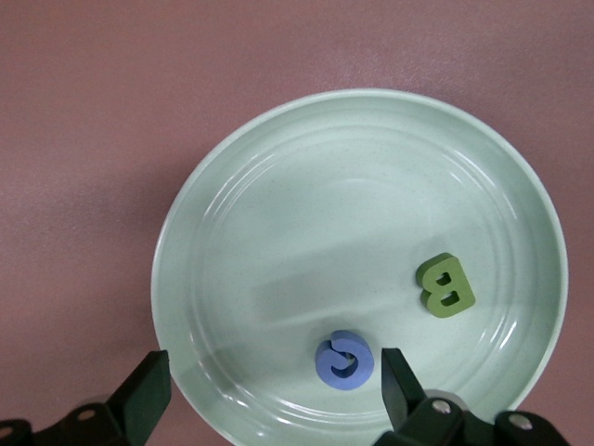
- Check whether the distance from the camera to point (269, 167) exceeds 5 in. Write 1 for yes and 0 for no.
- 1
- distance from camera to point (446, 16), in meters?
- Close to 0.168 m.
